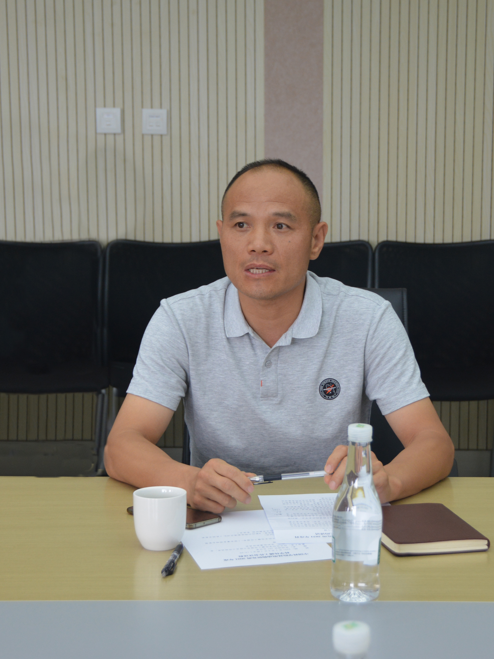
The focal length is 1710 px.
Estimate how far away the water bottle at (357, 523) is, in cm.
229.5
